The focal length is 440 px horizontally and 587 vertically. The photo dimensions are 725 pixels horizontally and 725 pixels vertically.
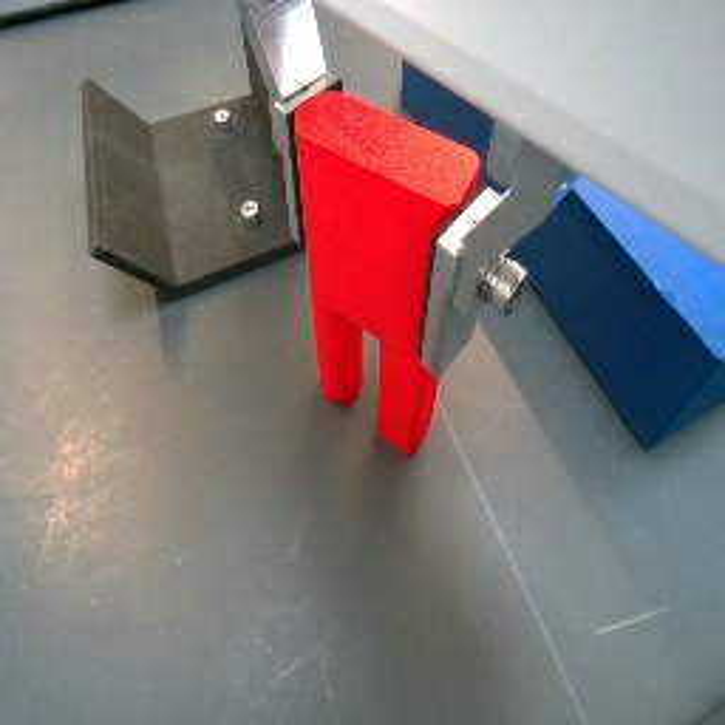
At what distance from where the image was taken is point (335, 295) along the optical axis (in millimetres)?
151

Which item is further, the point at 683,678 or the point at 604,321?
the point at 604,321

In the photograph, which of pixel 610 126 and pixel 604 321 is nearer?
pixel 610 126

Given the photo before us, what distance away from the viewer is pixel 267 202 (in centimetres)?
25.2

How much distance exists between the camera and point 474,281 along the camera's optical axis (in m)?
0.111

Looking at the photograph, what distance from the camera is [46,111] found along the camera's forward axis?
313mm

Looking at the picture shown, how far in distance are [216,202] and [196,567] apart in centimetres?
15.5

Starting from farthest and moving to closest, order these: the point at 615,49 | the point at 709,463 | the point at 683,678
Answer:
the point at 709,463 > the point at 683,678 > the point at 615,49

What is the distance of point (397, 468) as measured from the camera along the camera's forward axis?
0.185 metres

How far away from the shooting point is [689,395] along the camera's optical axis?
0.159 meters

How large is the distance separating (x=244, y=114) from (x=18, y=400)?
183mm

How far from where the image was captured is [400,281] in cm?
12.9

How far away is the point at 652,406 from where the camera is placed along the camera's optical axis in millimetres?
175

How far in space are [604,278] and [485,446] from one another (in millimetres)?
71

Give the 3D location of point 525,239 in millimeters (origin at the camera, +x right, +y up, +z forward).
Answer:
(87, 47, 224)

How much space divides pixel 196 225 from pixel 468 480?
0.176 m

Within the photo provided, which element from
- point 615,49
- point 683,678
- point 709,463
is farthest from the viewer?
point 709,463

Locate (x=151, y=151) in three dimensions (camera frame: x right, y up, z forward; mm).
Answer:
(-127, 99, 274)

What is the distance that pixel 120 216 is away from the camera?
21.7 centimetres

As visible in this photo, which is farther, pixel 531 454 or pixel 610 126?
pixel 531 454

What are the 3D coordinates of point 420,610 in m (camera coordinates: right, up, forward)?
(0.024, -0.068, 0.160)

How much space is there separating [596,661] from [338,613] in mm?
90
